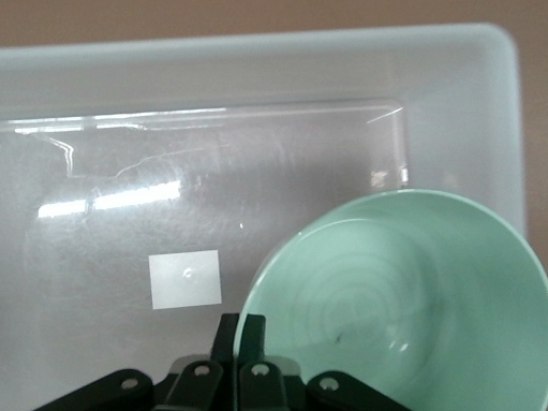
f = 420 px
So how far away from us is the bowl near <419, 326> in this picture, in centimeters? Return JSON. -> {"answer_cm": 20.0}
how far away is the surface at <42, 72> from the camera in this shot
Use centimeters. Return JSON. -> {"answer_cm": 18.8}
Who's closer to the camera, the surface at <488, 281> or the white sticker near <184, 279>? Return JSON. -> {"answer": "surface at <488, 281>"}
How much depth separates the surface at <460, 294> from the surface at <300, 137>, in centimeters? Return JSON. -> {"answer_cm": 9.2}
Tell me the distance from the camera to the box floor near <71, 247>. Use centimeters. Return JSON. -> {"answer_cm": 27.2}
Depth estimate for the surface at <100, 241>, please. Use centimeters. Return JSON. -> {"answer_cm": 27.3}
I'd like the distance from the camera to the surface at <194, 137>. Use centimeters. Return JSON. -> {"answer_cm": 27.6}
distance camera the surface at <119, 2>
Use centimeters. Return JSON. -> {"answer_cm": 26.9}
